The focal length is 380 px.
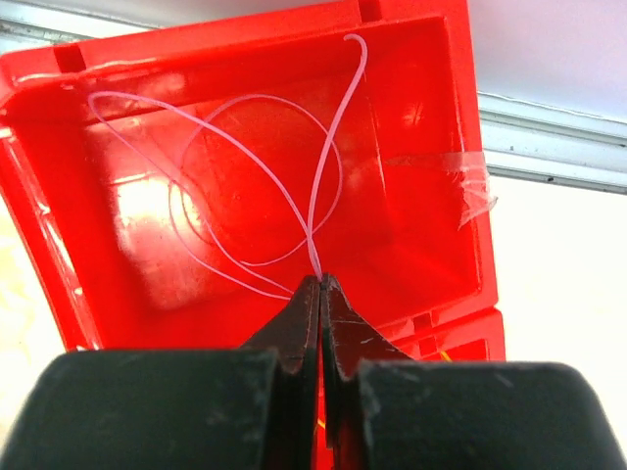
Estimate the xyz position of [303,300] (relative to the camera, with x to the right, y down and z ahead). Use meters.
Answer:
(-0.005, 0.019, 0.114)

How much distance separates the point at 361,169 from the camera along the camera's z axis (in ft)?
0.679

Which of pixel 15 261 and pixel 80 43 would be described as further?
pixel 15 261

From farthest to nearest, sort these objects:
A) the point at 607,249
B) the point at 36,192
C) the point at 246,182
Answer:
1. the point at 607,249
2. the point at 246,182
3. the point at 36,192

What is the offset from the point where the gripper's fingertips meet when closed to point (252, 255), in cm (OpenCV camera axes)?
(-3.6, -0.9, 5.4)

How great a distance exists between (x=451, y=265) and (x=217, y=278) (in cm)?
11.7

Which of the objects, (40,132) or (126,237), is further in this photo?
(126,237)

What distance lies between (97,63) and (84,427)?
110mm

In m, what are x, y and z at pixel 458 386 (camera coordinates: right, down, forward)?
(0.012, 0.013, 0.032)

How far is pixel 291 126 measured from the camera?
195mm

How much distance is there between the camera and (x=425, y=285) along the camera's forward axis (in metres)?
0.164

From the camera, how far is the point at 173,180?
7.40 inches

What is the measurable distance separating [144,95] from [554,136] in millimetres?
237

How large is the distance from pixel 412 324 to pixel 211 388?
0.411 ft

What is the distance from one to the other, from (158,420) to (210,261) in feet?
0.574

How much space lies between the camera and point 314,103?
195 millimetres

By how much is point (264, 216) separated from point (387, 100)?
84 millimetres

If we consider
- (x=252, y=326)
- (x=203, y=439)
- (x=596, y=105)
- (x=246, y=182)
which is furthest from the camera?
(x=596, y=105)

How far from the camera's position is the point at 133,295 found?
19.0cm

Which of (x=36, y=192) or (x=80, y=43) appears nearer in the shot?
(x=80, y=43)

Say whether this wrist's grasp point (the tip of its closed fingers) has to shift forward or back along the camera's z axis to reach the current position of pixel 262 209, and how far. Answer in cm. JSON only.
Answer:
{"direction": "forward", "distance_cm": 5.1}

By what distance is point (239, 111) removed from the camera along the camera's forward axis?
0.615 ft

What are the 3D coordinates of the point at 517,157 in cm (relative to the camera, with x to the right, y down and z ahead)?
(12.5, -4.9, 23.8)

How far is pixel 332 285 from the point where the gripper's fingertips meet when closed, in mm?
20

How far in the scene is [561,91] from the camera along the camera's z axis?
0.229m

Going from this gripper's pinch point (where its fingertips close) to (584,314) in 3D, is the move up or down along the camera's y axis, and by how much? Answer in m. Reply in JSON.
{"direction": "down", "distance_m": 0.038}

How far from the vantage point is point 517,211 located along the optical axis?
24.1cm
